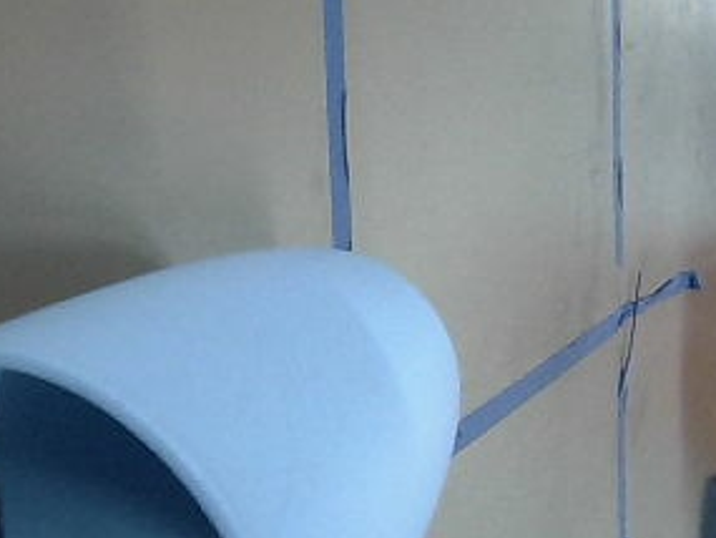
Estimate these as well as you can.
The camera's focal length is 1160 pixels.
How far off is the point at [41, 167] from whoever took this picture?
21.3 cm
How far off is the point at [121, 451] from whoever took this picture?
22.6 cm
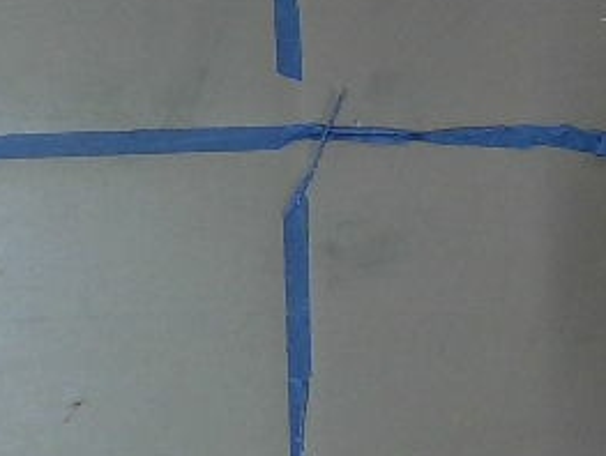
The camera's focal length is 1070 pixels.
How far off is the point at [411, 63] from whoever took this picture?
42.6 cm
How far off is the point at [549, 120] from whoever took this picture?
43.0 cm
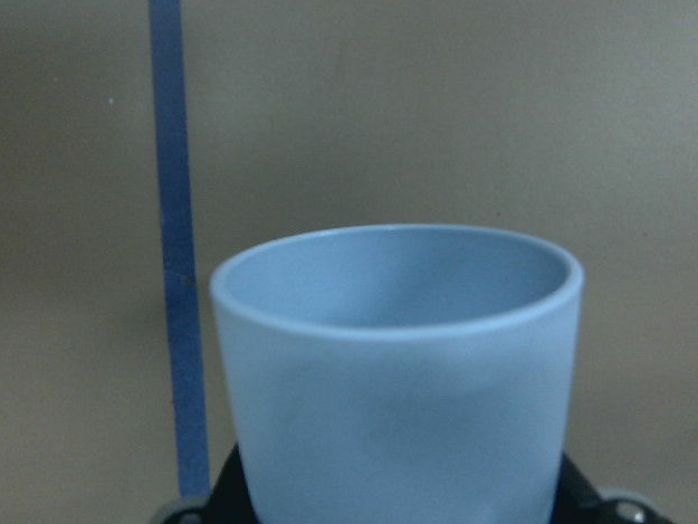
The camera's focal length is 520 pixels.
How far off is the point at [398, 167] from whoever took this picture?
17.3 cm
How far off is the point at [642, 234] from whoever took this picture?
17.9 cm
